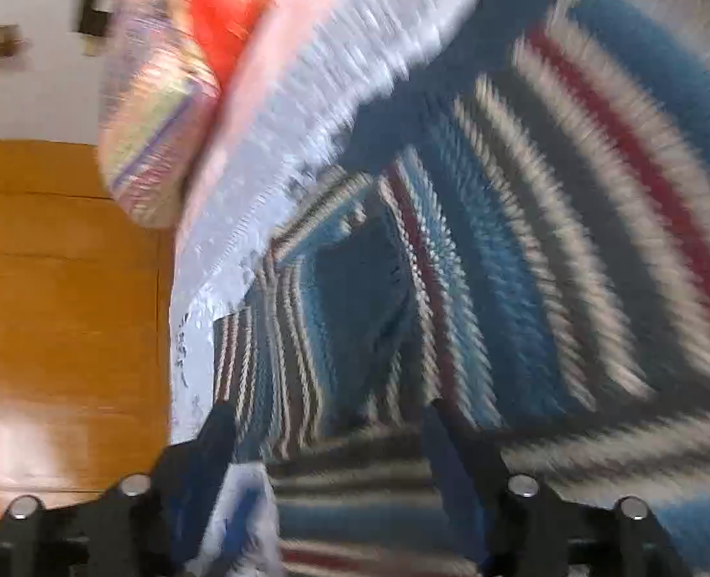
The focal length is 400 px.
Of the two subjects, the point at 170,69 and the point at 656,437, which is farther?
the point at 170,69

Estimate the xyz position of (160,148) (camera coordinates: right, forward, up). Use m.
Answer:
(-0.337, 0.612, 0.251)

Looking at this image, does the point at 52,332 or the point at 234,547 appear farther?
the point at 52,332

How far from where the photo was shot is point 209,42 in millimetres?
540

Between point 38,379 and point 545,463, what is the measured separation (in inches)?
81.78

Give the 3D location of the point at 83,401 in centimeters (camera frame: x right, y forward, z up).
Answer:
(-129.0, 152.9, -52.3)

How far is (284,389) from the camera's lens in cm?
32.0

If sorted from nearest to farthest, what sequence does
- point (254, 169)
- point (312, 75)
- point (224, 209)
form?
point (312, 75)
point (254, 169)
point (224, 209)

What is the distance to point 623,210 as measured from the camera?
0.112 metres

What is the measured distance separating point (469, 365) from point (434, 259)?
5.4cm

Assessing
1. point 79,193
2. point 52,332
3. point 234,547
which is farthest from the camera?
point 79,193

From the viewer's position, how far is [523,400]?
5.51 inches

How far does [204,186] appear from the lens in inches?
26.92

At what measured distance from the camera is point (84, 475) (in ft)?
4.586

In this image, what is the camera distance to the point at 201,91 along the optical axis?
0.547m

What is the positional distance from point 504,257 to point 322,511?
22.4cm

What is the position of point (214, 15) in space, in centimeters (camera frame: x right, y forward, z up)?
(-22.2, 51.7, 45.5)

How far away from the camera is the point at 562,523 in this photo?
2.47 inches

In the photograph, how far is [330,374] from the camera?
0.860 ft

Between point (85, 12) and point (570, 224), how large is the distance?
6.509 feet

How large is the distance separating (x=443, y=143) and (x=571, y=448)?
0.154 metres

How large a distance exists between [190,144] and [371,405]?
618 millimetres

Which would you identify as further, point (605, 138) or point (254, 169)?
point (254, 169)
